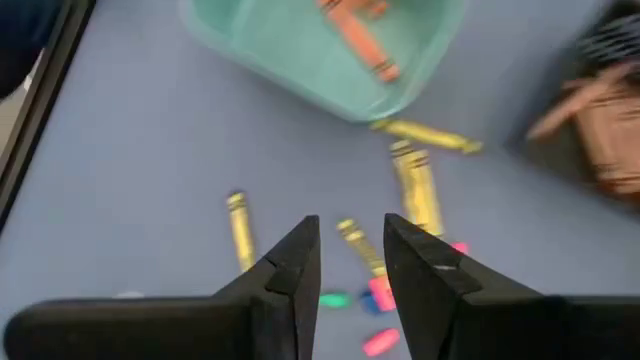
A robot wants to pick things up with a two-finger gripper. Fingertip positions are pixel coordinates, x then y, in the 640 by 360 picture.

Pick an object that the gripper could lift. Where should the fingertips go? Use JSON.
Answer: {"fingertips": [[282, 98], [299, 65]]}

